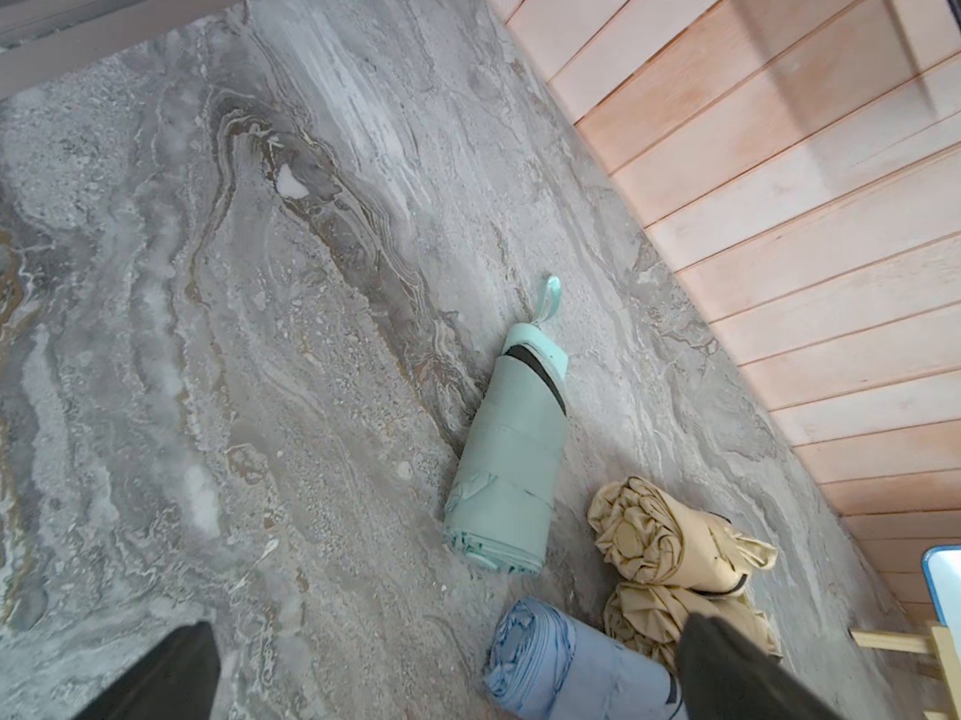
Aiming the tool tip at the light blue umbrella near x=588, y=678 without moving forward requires eight centimetres to the right and eighteen centimetres down.
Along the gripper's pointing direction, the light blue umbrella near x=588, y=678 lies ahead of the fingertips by eleven centimetres.
